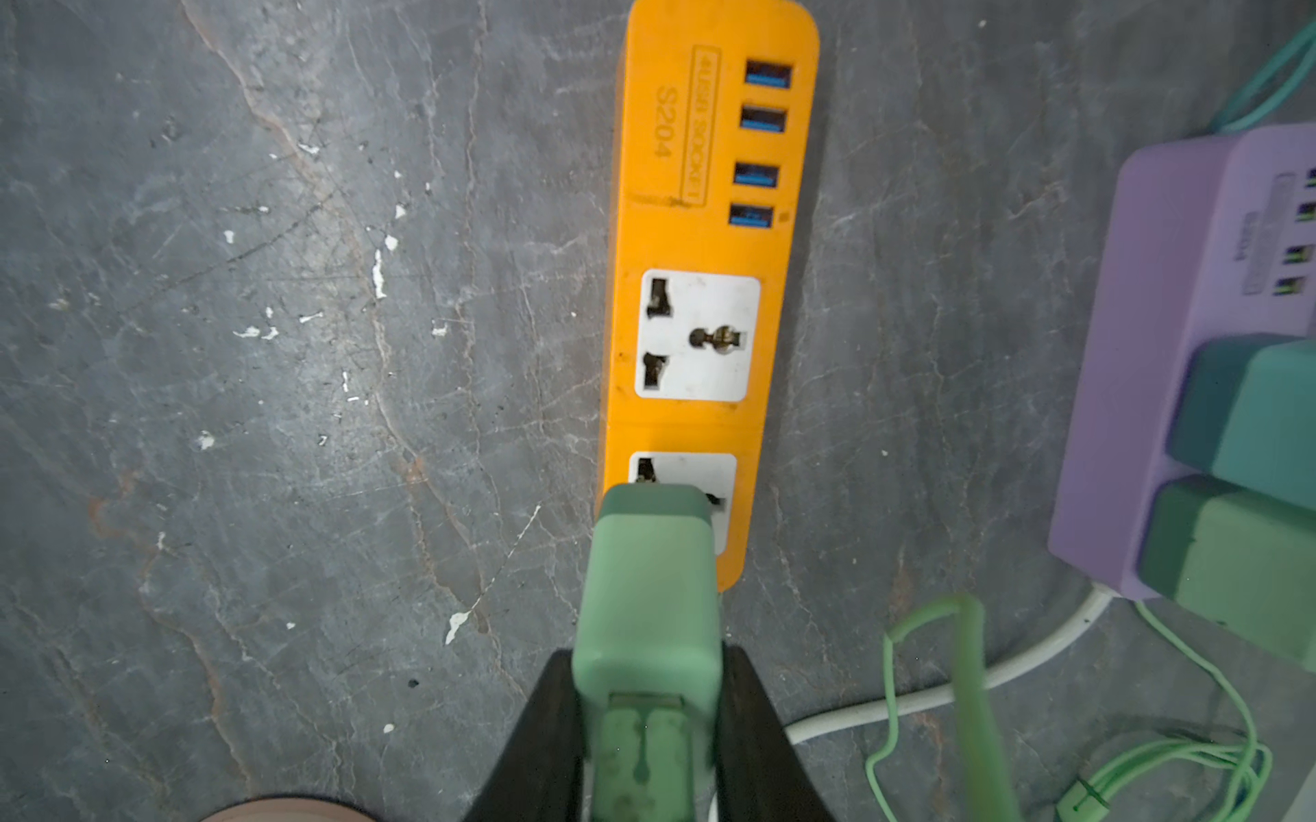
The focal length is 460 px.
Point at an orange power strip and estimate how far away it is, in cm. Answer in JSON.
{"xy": [720, 61], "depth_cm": 11.3}
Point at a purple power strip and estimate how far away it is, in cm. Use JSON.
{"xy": [1181, 303], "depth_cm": 15.2}
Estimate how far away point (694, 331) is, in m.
0.133
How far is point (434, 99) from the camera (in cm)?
13.3
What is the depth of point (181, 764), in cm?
18.3
